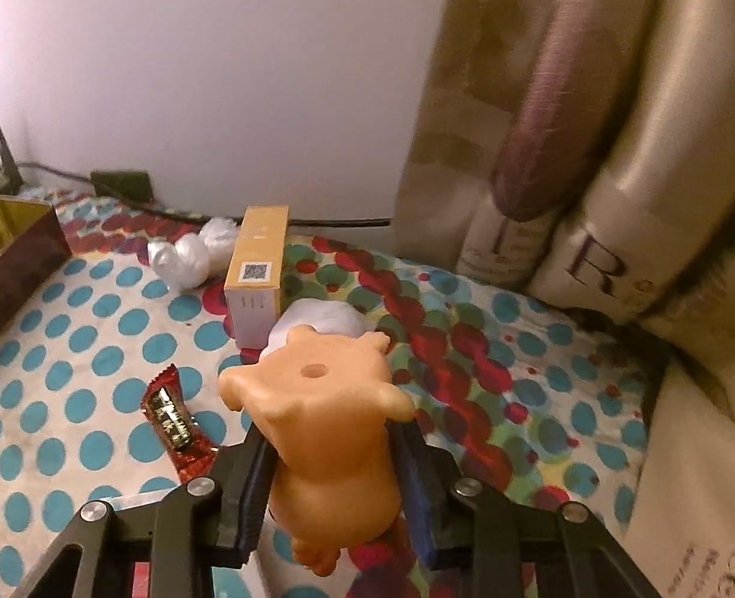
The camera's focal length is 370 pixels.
Which is further off, the spot at [508, 277] or the spot at [361, 50]?
a: the spot at [361, 50]
b: the spot at [508, 277]
b: the spot at [508, 277]
How far does the camera sit from the spot at [389, 444]?
a: 0.450 m
b: 0.210 m
c: 0.098 m
c: 0.098 m
i need the depth for the spot at [259, 413]
a: 0.058 m
b: 0.040 m
c: 0.027 m
d: 0.085 m
d: 0.085 m
How much distance lies between the spot at [56, 192] and the spot at [500, 385], point to point?
a: 0.534 m
b: 0.259 m
c: 0.372 m
a: 0.534 m
What's the distance to the spot at [56, 192] from the camera position?
a: 0.182 m
b: 0.611 m
c: 0.333 m
c: 0.333 m
